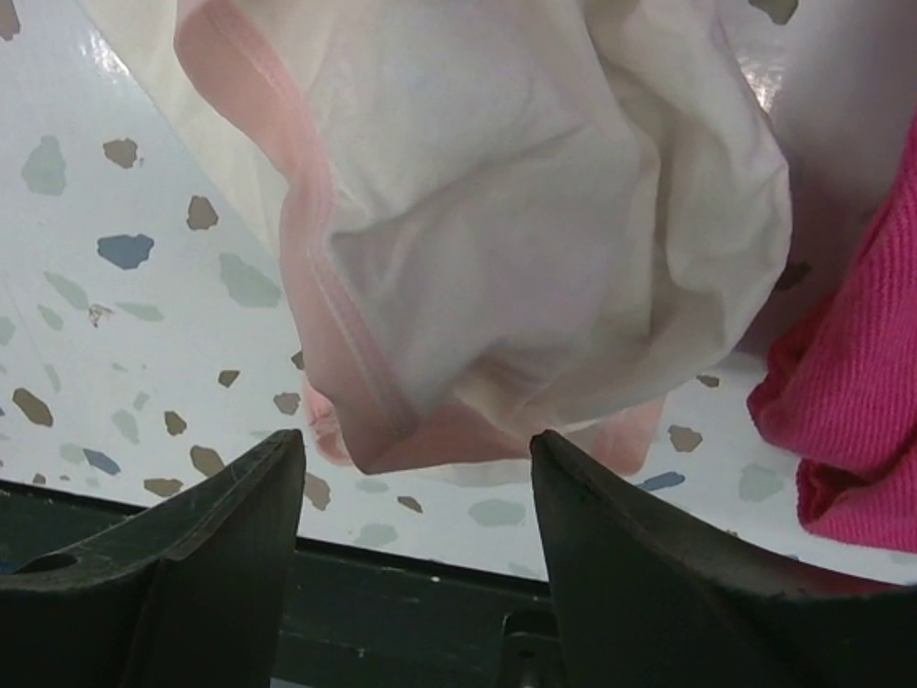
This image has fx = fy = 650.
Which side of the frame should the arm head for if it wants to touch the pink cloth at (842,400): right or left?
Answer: Right.
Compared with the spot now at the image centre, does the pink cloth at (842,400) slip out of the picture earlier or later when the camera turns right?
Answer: Later.
